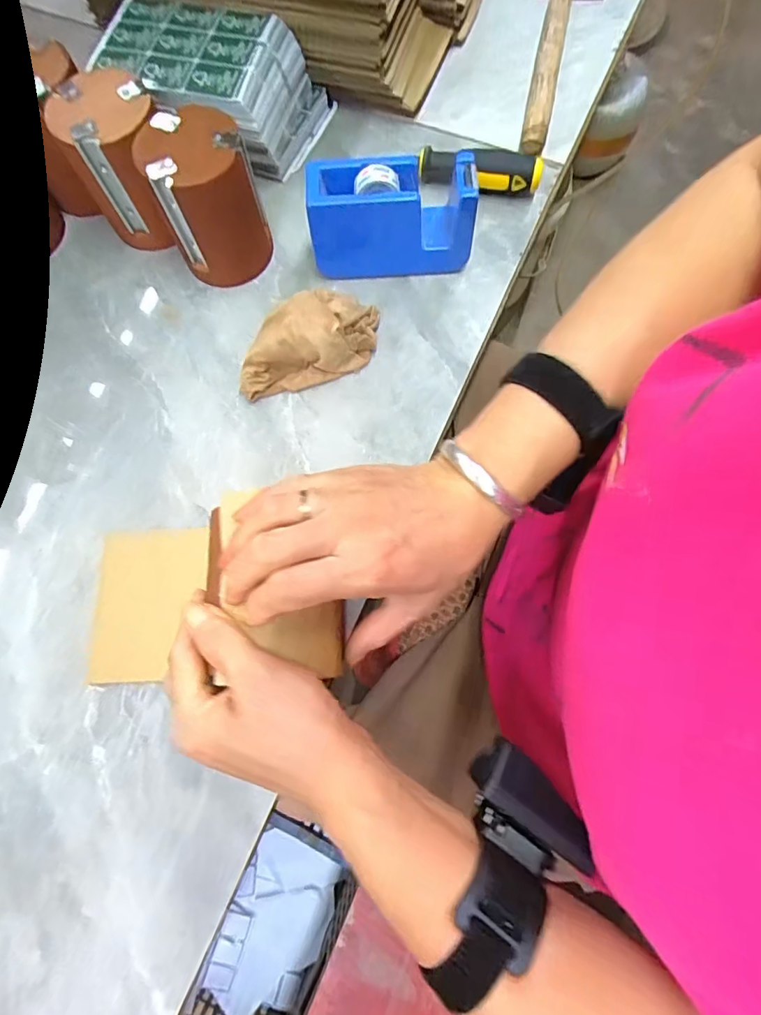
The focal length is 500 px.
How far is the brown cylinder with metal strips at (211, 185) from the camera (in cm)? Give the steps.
Edges: (174, 110), (232, 287)
Real size ≈ 14.8 cm
Size in pixels = √((232 − 174)² + (287 − 110)²) = 186 px
Depth = focal length × real size / size in pixels = 500 × 14.8 / 186 = 39.8 cm
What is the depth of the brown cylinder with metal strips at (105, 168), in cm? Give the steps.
Edges: (103, 68), (132, 247)
Real size ≈ 14.7 cm
Size in pixels = √((132 − 103)² + (247 − 68)²) = 181 px
Depth = focal length × real size / size in pixels = 500 × 14.7 / 181 = 40.6 cm
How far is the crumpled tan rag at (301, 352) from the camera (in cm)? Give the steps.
Edges: (242, 365), (380, 318)
Real size ≈ 11.4 cm
Size in pixels = √((380 − 242)² + (365 − 318)²) = 146 px
Depth = focal length × real size / size in pixels = 500 × 11.4 / 146 = 39.0 cm
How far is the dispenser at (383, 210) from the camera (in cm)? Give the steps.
Edges: (305, 213), (476, 213)
Real size ≈ 13.8 cm
Size in pixels = 476 − 305 = 171 px
Depth = focal length × real size / size in pixels = 500 × 13.8 / 171 = 40.4 cm
